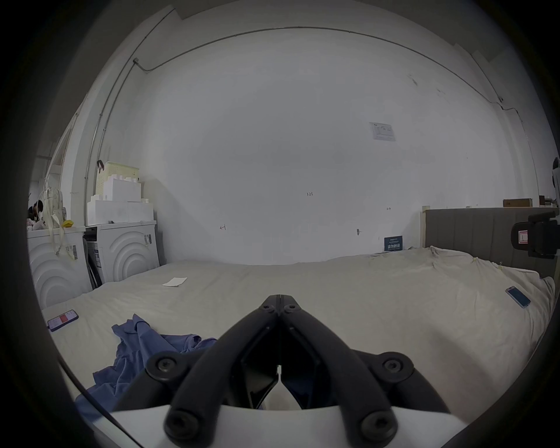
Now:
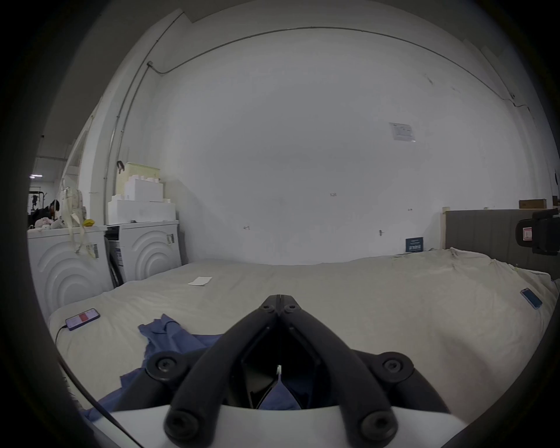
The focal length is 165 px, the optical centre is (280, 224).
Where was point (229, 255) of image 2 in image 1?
[206, 255]
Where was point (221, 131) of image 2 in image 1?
[199, 130]
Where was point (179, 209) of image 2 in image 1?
[157, 209]
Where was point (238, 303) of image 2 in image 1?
[209, 303]
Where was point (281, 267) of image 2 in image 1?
[257, 267]
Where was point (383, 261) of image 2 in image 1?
[360, 260]
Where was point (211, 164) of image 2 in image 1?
[188, 163]
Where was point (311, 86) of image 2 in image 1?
[291, 85]
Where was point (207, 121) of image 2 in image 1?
[186, 119]
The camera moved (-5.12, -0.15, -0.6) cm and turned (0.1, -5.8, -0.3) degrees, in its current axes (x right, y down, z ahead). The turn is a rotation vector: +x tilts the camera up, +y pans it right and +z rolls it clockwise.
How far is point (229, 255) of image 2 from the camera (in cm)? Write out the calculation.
In image 1: (206, 255)
Lens distortion: too large to triangulate
Estimated depth ≈ 125.7 cm
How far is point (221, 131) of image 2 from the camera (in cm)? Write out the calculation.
In image 1: (199, 130)
Lens distortion: too large to triangulate
Estimated depth ≈ 122.3 cm
